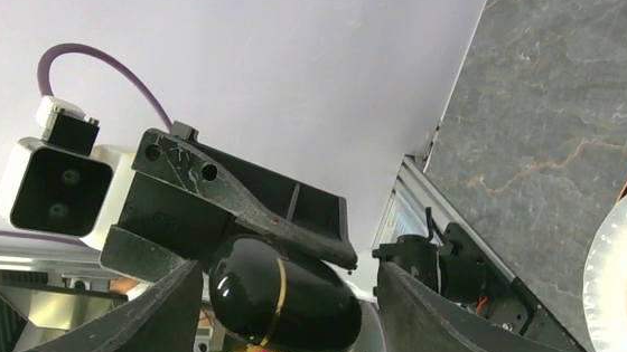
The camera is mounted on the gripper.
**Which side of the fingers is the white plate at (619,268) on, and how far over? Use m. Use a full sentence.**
The arm's lateral step to align the jaws with the white plate at (619,268) is 0.272 meters right.

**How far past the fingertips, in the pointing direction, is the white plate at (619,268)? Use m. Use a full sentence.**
The axial distance from the jaws to the white plate at (619,268) is 0.112 meters.

